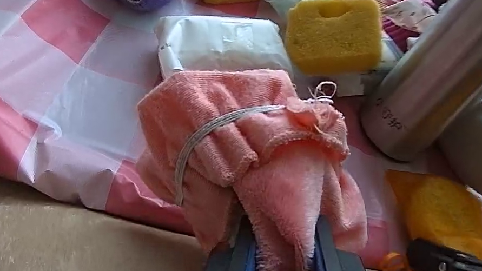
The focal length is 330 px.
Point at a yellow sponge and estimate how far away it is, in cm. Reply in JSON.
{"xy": [331, 34], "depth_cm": 21.6}
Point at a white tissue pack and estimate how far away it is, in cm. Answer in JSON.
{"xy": [199, 42], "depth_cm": 19.6}
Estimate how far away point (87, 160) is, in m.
0.155
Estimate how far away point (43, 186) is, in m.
0.139
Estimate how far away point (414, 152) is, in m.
0.240
